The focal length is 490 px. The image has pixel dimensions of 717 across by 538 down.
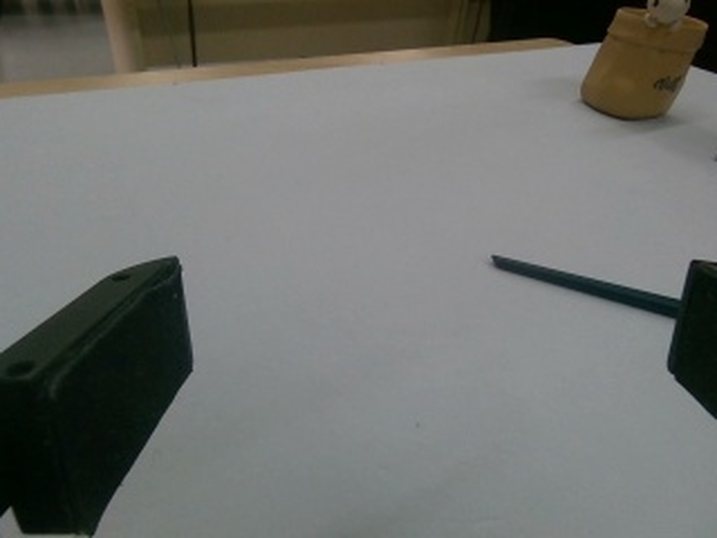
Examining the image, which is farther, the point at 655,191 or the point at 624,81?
the point at 624,81

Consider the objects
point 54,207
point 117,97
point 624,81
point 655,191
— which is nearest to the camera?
point 54,207

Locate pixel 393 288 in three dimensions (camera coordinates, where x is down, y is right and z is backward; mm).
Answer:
(9, 16, -218)

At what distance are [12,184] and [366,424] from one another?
0.740ft

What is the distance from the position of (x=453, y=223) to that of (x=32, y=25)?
3451 mm

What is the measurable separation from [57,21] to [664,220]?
3550 mm

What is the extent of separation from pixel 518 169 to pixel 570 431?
0.20 m

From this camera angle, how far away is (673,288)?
23.2 centimetres

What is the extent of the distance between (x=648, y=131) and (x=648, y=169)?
82 mm

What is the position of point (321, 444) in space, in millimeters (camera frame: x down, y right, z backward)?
(56, -12, -155)

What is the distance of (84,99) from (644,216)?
0.38 meters

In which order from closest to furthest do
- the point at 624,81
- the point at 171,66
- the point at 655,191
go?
the point at 655,191 → the point at 624,81 → the point at 171,66

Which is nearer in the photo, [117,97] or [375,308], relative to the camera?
[375,308]

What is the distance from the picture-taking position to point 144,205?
253mm

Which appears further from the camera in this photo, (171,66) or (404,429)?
(171,66)

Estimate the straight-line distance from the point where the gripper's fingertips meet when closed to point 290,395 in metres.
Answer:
0.08

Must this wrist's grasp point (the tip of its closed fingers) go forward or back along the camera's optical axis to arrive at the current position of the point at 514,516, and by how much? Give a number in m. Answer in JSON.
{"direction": "forward", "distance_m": 0.029}

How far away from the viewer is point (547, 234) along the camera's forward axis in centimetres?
26.2

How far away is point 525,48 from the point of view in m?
0.66

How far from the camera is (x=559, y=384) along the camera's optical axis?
18.1 centimetres

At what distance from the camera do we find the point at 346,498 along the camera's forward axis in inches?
5.59

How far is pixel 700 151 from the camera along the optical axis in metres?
0.37

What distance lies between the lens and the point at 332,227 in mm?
251

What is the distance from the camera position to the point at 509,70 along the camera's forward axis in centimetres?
50.1

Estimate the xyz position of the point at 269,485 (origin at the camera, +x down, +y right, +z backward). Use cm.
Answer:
(6.4, -2.6, -14.4)

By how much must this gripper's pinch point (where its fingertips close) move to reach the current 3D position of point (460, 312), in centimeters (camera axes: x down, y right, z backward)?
(1.7, 2.9, -9.6)

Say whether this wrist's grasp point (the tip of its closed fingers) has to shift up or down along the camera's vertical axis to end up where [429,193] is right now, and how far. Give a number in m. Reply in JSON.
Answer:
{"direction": "up", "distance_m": 0.046}
